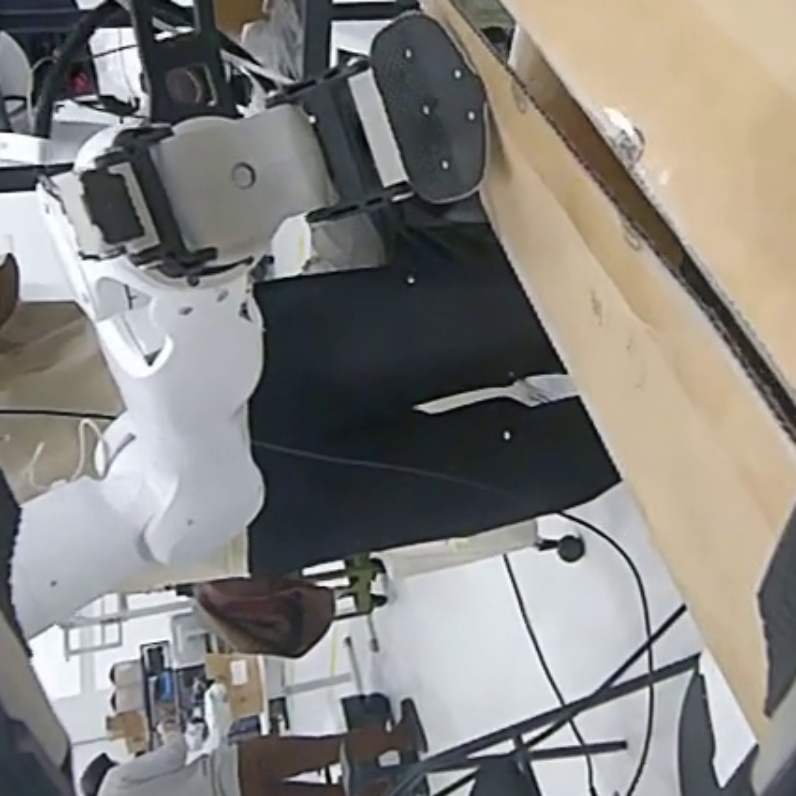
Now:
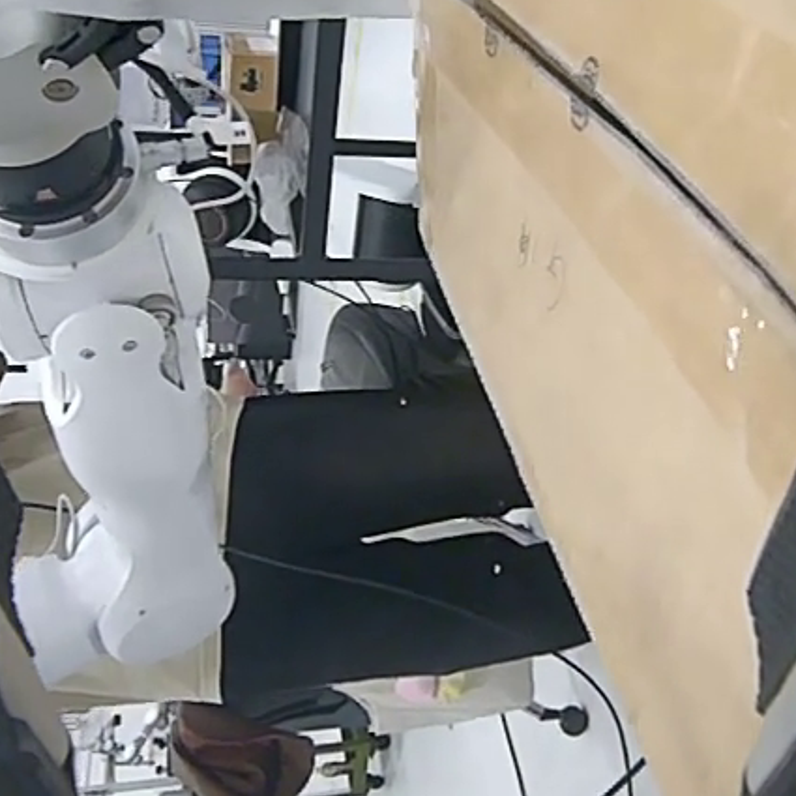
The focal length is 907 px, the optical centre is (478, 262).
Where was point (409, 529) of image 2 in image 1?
[424, 402]
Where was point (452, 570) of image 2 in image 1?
[466, 441]
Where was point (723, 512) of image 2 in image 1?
out of view
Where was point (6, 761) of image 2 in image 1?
on the gripper
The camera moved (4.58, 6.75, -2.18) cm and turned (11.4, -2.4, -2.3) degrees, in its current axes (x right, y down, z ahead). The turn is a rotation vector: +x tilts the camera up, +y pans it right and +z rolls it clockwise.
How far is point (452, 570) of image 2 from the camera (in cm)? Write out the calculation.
In image 1: (466, 441)
Lens distortion: small
Without the rotation = (466, 441) rotated by (-11.4, 2.4, 2.3) degrees = (493, 639)
Disparity in y = 639 − 570 = 69 px
Pixels from centre = 639 − 262 = 377 px
Depth = (focal length × move down − pixels from centre × move ahead) ÷ disparity = (907 × 6.75 − 377 × (-2.18)) ÷ 69 = (6122.25 − (-821.86)) ÷ 69 = 6944.11 ÷ 69 = 100.6 cm
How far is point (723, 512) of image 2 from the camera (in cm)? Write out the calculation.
In image 1: out of view, so can't triangulate
Depth by eye ≈ 15.4 cm
